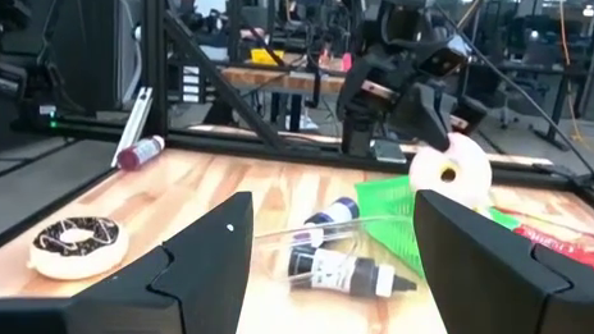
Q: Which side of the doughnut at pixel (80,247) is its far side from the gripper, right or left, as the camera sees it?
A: Left.
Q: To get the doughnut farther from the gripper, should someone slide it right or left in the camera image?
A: Left.
